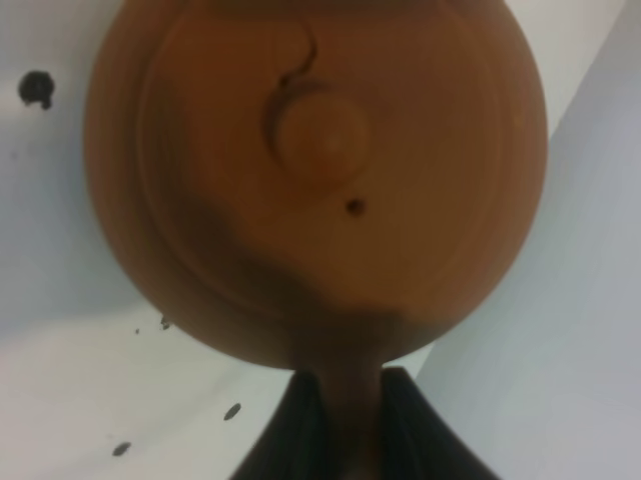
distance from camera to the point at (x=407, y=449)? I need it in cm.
8.7
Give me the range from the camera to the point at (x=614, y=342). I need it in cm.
43.9
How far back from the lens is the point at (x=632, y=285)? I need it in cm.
42.4
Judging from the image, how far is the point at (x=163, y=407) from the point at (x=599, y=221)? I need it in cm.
31.6
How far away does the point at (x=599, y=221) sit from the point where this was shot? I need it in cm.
42.4
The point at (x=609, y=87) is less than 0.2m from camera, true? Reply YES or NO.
NO.
